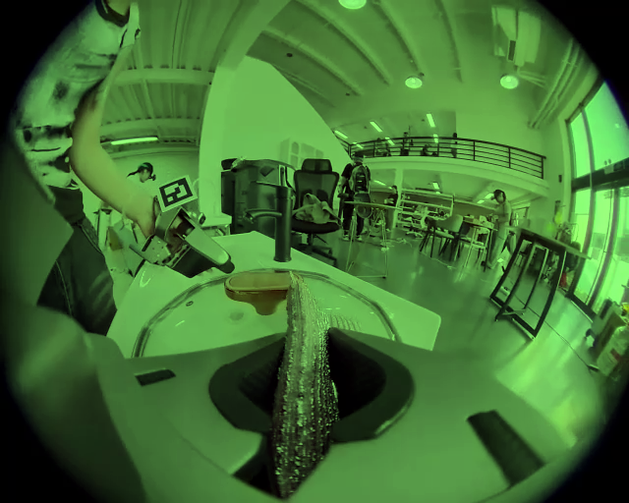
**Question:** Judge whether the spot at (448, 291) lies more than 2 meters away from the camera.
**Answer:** no

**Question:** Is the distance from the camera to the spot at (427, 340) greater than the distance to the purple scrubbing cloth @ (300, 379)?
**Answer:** yes

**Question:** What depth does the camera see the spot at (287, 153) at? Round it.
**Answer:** Its depth is about 2.49 meters.

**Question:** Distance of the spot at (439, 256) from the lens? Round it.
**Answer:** Somewhere near 2.14 meters.

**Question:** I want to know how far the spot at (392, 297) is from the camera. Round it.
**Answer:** It's roughly 0.23 meters from the lens.

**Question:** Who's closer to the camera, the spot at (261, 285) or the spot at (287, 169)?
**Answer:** The spot at (261, 285) is closer.

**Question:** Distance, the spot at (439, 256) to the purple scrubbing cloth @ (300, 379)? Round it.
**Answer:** Somewhere around 2.99 meters.

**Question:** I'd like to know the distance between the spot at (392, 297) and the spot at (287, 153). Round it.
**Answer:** ~3.11 meters

